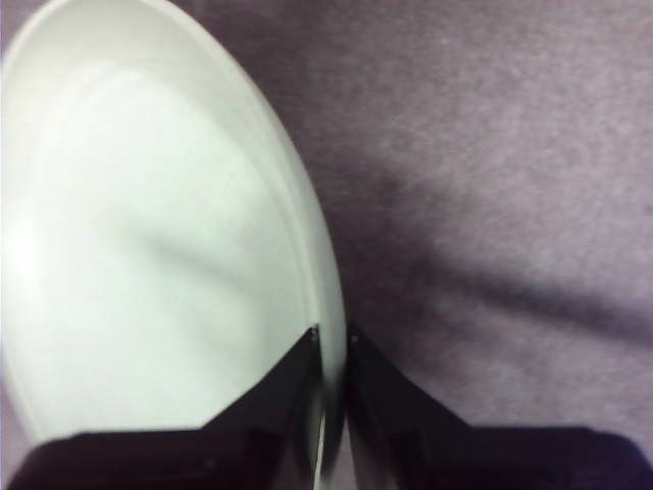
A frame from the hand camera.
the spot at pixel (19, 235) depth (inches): 8.2
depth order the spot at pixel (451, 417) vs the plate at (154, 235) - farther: plate at (154, 235)
